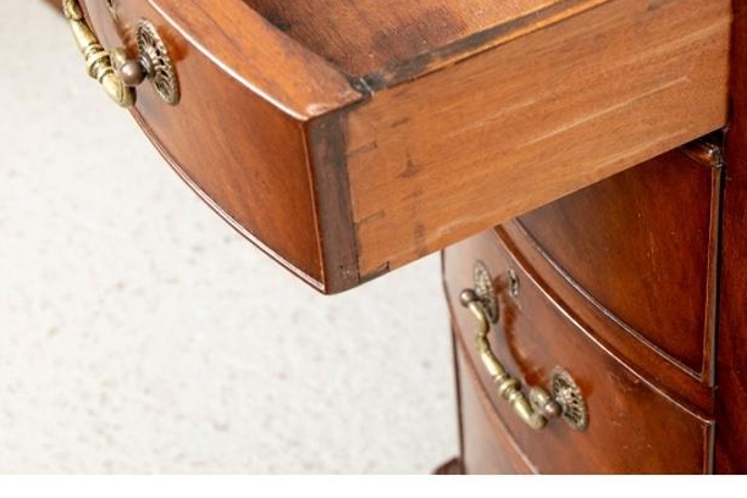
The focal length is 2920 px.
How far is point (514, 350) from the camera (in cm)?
159.7
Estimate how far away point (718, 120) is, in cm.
133.3
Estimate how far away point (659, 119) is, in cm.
130.6
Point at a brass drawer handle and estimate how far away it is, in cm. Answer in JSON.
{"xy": [86, 37], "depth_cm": 134.5}
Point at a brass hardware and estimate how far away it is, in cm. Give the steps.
Pixel: (508, 383)
Opposite edges: (465, 291), (577, 429)
Apparent span = √((577 − 465)² + (429 − 291)²) = 178 px
Real span ≈ 9.6 cm
Distance = focal length × real span / apparent span = 2920 × 9.6 / 178 = 157.5 cm
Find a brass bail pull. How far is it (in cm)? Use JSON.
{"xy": [86, 34], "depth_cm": 134.7}
